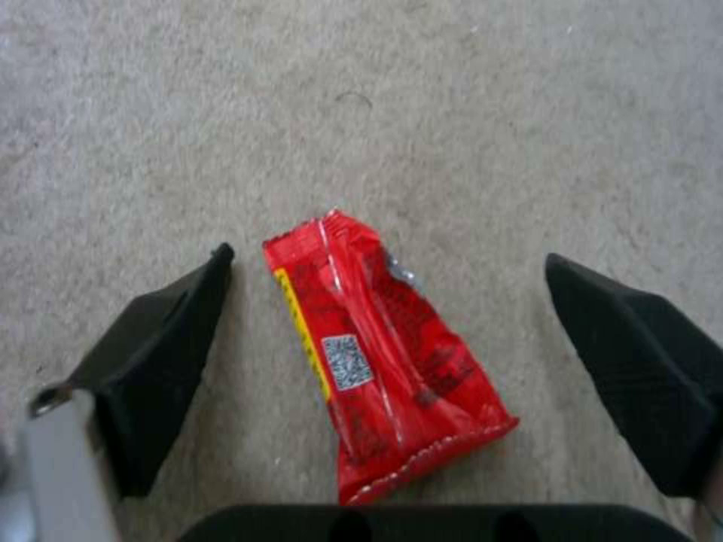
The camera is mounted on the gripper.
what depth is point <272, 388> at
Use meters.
0.115 m
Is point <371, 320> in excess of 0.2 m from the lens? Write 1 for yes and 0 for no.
0
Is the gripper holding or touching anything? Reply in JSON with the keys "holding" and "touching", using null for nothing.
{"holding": null, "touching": null}
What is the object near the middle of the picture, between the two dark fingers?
It is a crumpled, shiny red wrapper with a yellow strip and a square printed code.
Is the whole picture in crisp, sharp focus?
No, the picture is somewhat soft and blurry.
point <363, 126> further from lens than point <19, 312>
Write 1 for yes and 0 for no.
1
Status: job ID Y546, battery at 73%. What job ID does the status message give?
The job ID is Y546.
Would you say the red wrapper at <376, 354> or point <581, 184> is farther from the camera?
Point <581, 184>
